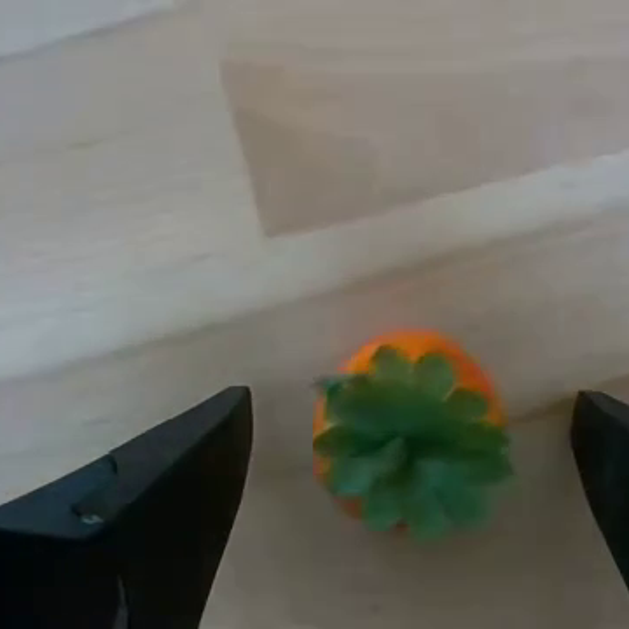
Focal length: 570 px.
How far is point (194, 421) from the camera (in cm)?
9.1
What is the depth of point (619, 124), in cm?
10.6
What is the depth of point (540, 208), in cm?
10.8
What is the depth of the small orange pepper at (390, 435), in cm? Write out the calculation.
Real size ≈ 3.0 cm
Opposite edges: (313, 435), (507, 435)
Size in the image = 507 - 313 = 194 px
Distance from the camera = focal length × real size / size in the image = 570 × 3.0 / 194 = 8.8 cm
